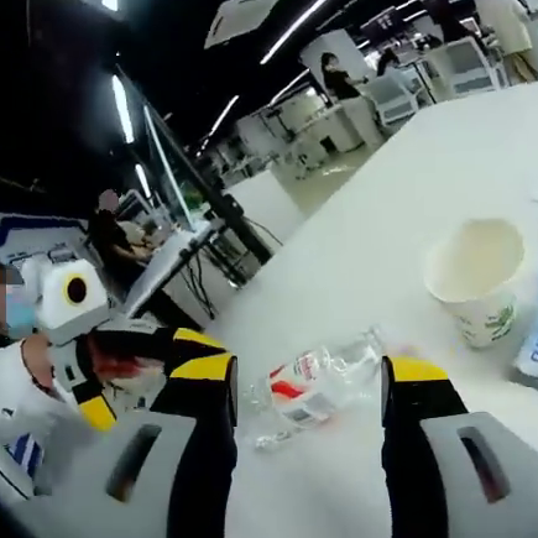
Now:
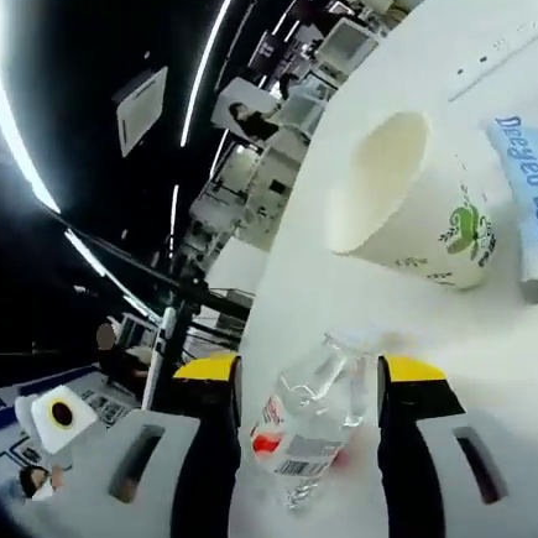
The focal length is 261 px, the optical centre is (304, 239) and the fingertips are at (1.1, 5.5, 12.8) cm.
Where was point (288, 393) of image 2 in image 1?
[327, 361]
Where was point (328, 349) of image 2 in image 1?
[364, 338]
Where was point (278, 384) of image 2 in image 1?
[319, 350]
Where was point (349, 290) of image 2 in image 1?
[385, 295]
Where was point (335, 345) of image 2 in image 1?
[373, 338]
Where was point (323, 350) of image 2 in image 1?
[358, 336]
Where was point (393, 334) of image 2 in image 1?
[410, 347]
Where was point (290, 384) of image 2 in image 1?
[330, 355]
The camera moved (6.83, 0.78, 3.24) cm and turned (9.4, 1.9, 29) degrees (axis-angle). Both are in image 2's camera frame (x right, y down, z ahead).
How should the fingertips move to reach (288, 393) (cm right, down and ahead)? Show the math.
Same point in image 1: (327, 361)
Lens distortion: too large to triangulate
Depth by eye: about 13.3 cm
Right of the camera: about -0.9 cm
Down from the camera: about 9.0 cm
Offset = (right, down, depth) - fingertips = (-0.9, 9.0, 13.3) - (1.1, 5.5, 12.8) = (-2.0, 3.5, 0.5) cm
Between the fingers? no
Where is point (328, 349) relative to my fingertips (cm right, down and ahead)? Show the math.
Same point in image 1: (364, 338)
Lens distortion: too large to triangulate
Depth by eye: about 14.0 cm
Right of the camera: about 1.4 cm
Down from the camera: about 6.3 cm
Offset = (right, down, depth) - fingertips = (1.4, 6.3, 14.0) - (1.1, 5.5, 12.8) = (0.3, 0.8, 1.2) cm
Between the fingers? maybe
